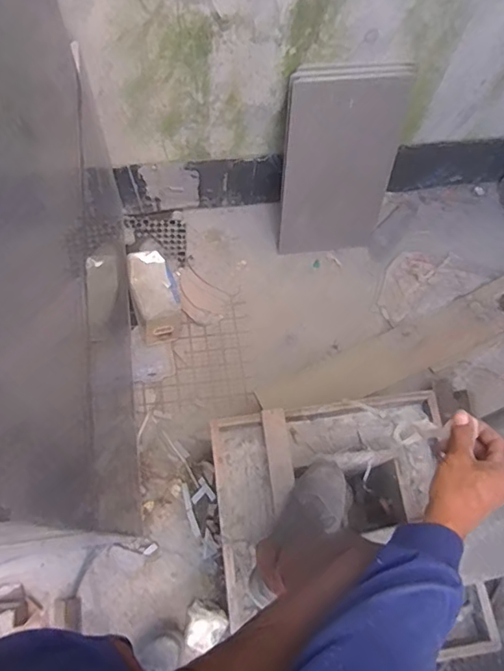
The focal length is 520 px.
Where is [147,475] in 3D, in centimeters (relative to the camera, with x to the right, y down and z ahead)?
(-29.1, 39.3, 144.2)

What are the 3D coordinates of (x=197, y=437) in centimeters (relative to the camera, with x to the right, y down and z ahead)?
(-15.6, 29.4, 148.4)

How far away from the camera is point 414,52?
1.307 m

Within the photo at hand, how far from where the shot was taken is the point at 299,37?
1.230 m

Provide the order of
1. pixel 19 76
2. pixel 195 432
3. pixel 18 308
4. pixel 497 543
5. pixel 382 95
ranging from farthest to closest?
pixel 18 308
pixel 195 432
pixel 382 95
pixel 19 76
pixel 497 543

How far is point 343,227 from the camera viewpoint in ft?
5.475

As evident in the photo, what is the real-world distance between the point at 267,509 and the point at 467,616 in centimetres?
46.7

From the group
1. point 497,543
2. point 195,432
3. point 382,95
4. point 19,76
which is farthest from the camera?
point 195,432

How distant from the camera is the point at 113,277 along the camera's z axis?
5.003 feet

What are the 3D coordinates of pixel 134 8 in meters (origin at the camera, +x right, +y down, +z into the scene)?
(-0.254, -0.704, 1.110)

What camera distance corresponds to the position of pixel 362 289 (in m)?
1.692

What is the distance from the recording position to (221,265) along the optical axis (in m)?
1.727

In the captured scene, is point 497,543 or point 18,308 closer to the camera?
point 497,543

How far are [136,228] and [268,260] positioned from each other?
45.0 centimetres

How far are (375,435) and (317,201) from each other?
0.745 metres

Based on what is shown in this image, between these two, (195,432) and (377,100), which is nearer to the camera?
(377,100)

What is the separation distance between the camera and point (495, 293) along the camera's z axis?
1.716m

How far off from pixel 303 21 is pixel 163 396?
3.435 ft

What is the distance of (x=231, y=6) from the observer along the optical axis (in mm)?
1140

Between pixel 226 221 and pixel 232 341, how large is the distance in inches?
17.13

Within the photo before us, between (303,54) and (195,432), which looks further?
(195,432)

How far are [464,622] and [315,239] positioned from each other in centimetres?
112.6

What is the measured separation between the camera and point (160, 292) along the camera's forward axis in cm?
151.9
